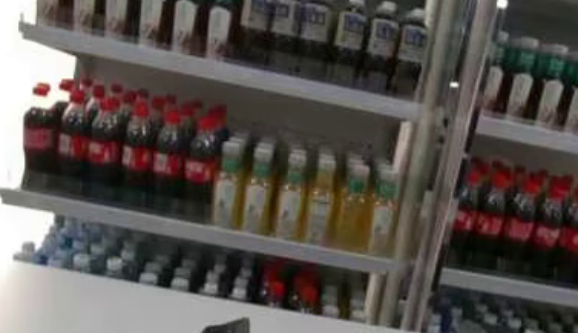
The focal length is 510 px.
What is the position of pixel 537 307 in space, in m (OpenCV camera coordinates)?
(0.723, 0.408, 1.392)

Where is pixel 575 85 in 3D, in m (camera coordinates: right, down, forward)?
(0.672, -0.190, 1.152)

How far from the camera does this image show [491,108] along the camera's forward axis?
116.0cm

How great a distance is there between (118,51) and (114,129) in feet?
0.55

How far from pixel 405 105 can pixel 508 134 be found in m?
0.25

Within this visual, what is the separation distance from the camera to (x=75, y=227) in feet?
4.56

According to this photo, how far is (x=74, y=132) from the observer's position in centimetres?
114.7

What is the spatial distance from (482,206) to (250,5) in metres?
0.70

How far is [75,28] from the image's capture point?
45.93 inches

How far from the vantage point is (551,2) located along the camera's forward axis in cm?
124.0

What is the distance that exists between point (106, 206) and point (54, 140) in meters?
0.18

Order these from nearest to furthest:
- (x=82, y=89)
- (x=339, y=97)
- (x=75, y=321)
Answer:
(x=75, y=321) < (x=339, y=97) < (x=82, y=89)

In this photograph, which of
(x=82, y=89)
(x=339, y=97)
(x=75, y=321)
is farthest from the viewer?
(x=82, y=89)

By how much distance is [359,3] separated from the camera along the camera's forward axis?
3.774ft

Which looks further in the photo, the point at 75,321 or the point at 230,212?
the point at 230,212

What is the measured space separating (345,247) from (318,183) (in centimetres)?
16.4

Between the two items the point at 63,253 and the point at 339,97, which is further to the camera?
the point at 63,253

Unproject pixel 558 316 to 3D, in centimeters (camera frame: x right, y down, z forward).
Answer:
(77.4, 42.9, 136.5)

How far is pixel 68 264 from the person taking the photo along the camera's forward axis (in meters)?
1.23

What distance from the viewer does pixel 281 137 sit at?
1371 millimetres

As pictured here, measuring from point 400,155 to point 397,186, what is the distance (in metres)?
0.30

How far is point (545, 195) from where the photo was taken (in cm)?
117.2

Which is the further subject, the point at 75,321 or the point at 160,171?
the point at 160,171
